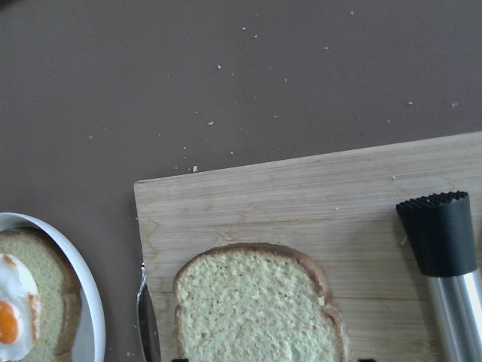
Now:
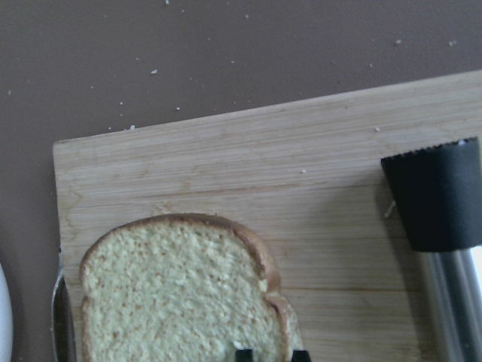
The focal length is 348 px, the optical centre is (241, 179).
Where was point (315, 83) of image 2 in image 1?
[343, 135]
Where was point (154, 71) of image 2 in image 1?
[211, 122]
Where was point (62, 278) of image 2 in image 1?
[145, 287]
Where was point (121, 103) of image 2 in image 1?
[184, 148]
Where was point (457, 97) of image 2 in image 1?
[456, 154]
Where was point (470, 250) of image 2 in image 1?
[463, 276]
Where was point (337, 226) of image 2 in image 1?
[364, 251]
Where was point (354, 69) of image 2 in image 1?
[374, 124]
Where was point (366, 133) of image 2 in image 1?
[385, 180]
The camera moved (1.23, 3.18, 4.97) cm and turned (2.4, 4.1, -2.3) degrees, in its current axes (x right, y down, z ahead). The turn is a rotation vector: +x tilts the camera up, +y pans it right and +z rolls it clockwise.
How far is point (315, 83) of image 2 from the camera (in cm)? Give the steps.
Match in image 1: (343, 135)
Lens distortion: small
Corrected for the turn = (343, 135) rotated by (-2.4, -4.1, 2.3) degrees = (317, 154)
Shift in y = 154 - 83 = 71 px
Pixels from centre = 154 - 179 = -25 px
Depth = (focal length · move down - pixels from centre · move ahead) / shift = (348 · 3.18 - (-25) · 4.97) / 71 = (1106.64 - (-124.25)) / 71 = 1230.89 / 71 = 17.3 cm
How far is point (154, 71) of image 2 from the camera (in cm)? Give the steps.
Match in image 1: (211, 122)
Lens distortion: small
Corrected for the turn = (211, 122) rotated by (-2.4, -4.1, 2.3) degrees = (188, 135)
Shift in y = 135 - 71 = 64 px
Pixels from centre = 135 - 179 = -44 px
Depth = (focal length · move down - pixels from centre · move ahead) / shift = (348 · 3.18 - (-44) · 4.97) / 64 = (1106.64 - (-218.68)) / 64 = 1325.32 / 64 = 20.7 cm
